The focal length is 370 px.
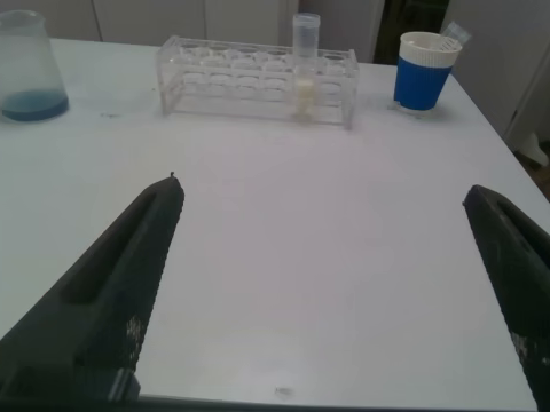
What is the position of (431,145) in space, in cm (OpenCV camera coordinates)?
(19.0, -7.3, 44.3)

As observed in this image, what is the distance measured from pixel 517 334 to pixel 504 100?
1.70 meters

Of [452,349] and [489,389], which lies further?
[452,349]

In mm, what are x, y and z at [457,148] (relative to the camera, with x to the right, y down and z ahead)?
(222, -70, 441)

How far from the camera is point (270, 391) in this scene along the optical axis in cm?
22.0

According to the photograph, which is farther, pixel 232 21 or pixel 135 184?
pixel 232 21

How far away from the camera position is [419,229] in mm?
332

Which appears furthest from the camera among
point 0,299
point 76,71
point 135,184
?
point 76,71

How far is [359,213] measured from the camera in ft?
1.13

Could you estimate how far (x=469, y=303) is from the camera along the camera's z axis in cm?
27.2

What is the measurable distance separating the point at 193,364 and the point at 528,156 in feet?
6.16

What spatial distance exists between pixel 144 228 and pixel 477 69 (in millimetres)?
1687

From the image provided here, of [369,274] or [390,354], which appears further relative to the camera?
[369,274]

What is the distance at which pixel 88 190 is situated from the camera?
0.36m

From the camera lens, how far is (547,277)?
0.247 feet

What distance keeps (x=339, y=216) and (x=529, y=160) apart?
173.4 centimetres

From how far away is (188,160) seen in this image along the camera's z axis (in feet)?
1.32

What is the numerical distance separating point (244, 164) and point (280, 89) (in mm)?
130

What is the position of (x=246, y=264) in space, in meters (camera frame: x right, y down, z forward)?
(-0.022, 0.047, 0.295)

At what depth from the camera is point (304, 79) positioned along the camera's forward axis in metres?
0.45

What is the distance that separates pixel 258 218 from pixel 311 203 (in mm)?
54

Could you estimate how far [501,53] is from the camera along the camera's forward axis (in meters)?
1.38

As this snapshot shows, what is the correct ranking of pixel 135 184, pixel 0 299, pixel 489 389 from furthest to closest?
1. pixel 135 184
2. pixel 0 299
3. pixel 489 389
